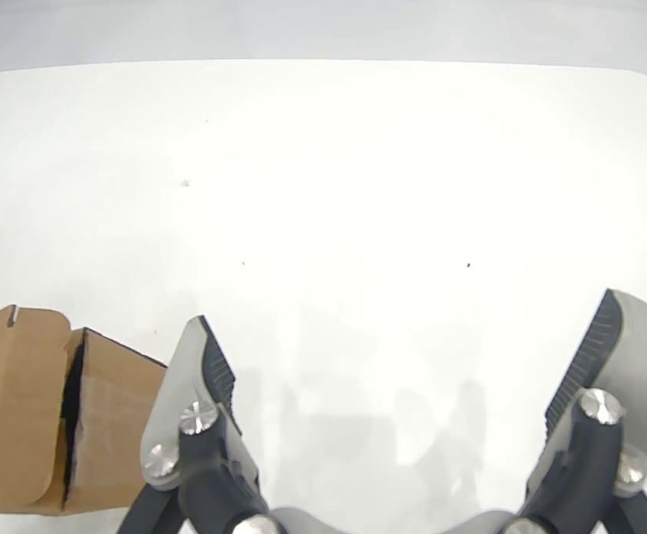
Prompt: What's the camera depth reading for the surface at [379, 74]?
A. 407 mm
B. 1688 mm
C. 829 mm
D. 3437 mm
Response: A. 407 mm

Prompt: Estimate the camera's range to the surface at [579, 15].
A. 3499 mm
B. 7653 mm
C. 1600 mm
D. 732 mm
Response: C. 1600 mm

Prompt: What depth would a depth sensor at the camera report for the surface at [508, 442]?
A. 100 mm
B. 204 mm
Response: B. 204 mm

